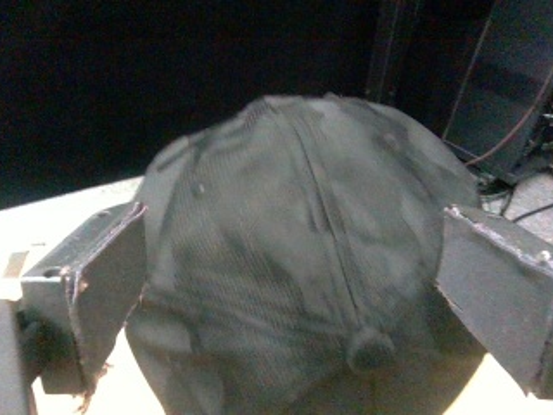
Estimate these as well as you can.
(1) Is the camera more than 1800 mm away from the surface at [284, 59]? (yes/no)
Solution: No
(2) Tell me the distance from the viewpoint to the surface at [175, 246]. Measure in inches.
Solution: Roughly 5.7 in.
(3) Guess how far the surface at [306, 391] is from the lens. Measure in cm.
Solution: The depth is 13.1 cm.
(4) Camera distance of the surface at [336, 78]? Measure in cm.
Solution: I'd say 144.8 cm.
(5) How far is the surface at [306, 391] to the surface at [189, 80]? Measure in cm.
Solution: It's about 113.8 cm.
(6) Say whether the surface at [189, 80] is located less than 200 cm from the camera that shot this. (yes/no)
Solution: Yes
